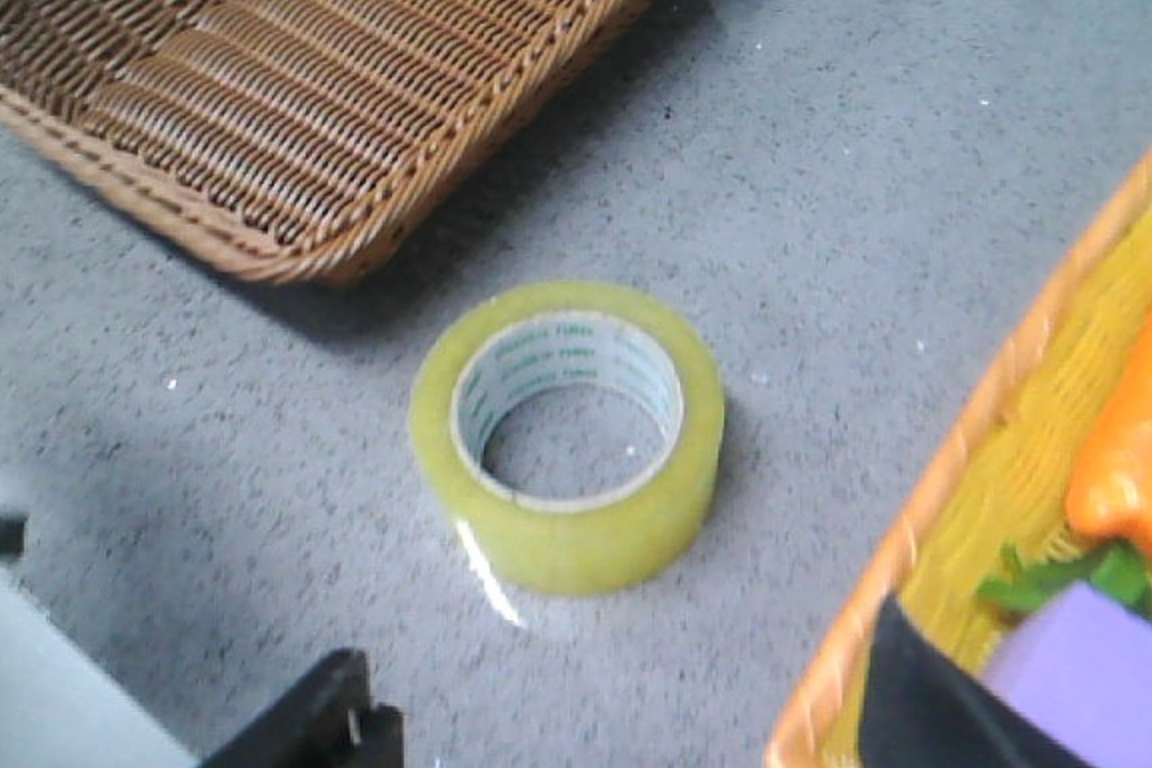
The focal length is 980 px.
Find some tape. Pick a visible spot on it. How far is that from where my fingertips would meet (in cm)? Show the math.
Where the fingertips would meet: at (628, 713), depth: about 11.7 cm
Tape: at (541, 337), depth: about 37.0 cm
Forward = object depth - fingertip depth = 37.0 - 11.7 = 25.3 cm
Right of the fingertips: about -2.7 cm
Down from the fingertips: about -7.2 cm
Straight-line distance = sqrt(forward^2 + right^2 + down^2) = sqrt(25.3^2 + (-2.7)^2 + (-7.2)^2) = 26.4 cm
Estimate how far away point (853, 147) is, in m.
0.459
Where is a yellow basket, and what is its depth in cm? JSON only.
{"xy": [991, 491], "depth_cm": 32.3}
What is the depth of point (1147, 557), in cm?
32.7
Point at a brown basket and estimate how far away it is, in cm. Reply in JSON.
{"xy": [279, 127], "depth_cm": 45.6}
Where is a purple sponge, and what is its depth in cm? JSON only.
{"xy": [1093, 675], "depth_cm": 26.6}
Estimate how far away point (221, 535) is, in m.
0.376
